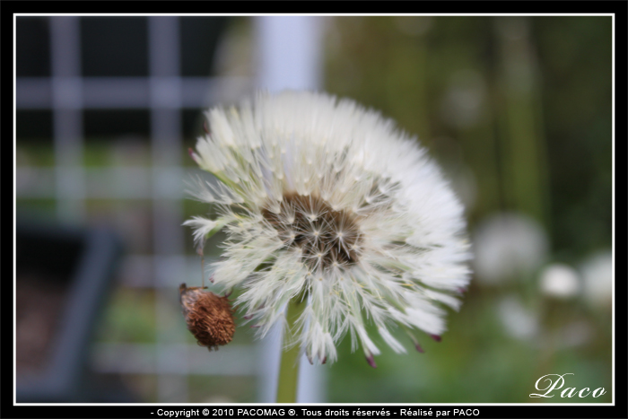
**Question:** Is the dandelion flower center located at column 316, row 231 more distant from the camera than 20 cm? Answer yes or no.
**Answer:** no

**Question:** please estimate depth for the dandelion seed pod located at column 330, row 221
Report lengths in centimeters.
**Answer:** 9.6

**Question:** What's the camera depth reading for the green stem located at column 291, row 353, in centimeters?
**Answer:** 9.0

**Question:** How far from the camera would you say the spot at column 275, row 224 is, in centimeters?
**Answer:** 9.4

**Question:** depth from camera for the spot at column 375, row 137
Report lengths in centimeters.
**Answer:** 9.6

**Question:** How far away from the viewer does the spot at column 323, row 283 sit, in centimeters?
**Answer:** 9.4

